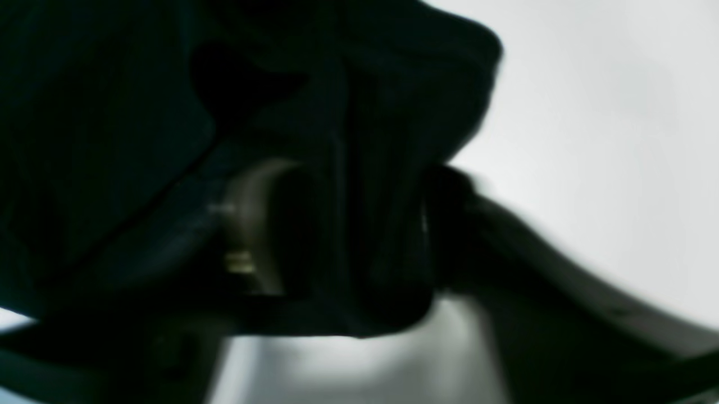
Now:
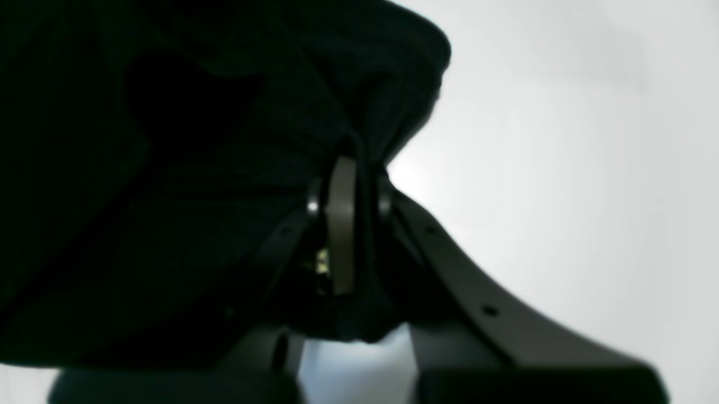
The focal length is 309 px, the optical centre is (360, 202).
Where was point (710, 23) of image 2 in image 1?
out of view
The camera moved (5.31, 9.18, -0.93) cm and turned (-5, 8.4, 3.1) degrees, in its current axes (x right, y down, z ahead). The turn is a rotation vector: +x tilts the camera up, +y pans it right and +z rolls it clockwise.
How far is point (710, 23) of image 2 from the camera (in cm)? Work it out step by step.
Match in image 1: out of view, so can't triangulate
Depth by eye ≈ 14.0 cm
